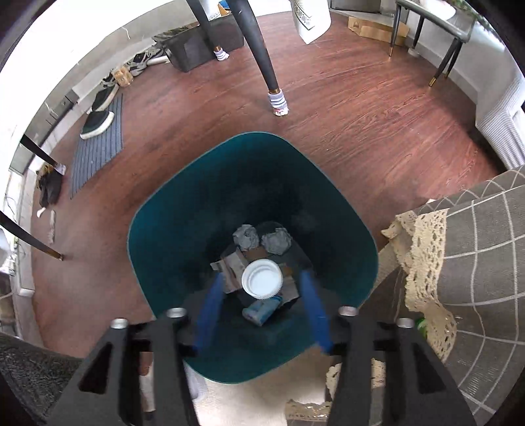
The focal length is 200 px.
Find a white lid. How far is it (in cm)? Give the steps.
Position in the image: (261, 280)
Edge pixels: (243, 289), (280, 269)
Apparent span = √((280 - 243)² + (289 - 269)²) = 42 px
Physical span ≈ 5.4 cm
Distance = focal length · physical span / apparent span = 200 · 5.4 / 42 = 25.7 cm
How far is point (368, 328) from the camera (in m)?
0.062
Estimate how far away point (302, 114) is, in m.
0.566
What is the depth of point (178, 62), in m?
0.675
